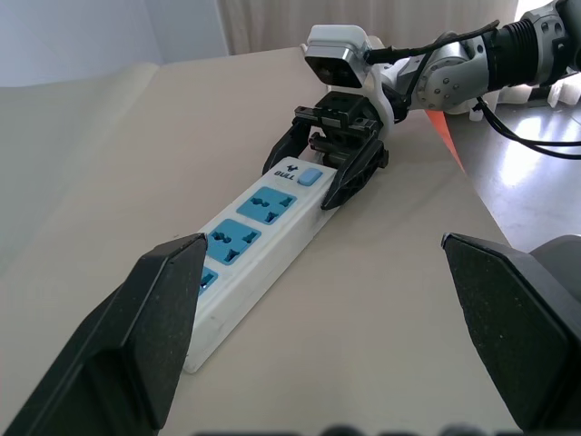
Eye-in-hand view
Q1. What is the Euclidean distance between the surface at (333, 406) and the surface at (382, 54)? Roughly is fine.
A1. 0.25 m

Q2. What's the distance to the surface at (529, 334) from the camera position? Roughly is fine.
A2. 0.07 m

Q3. I want to know how far the surface at (433, 52) is from the camera. Roughly is fine.
A3. 0.32 m

Q4. What's the camera depth reading for the surface at (229, 361)? Roughly is fine.
A4. 0.21 m

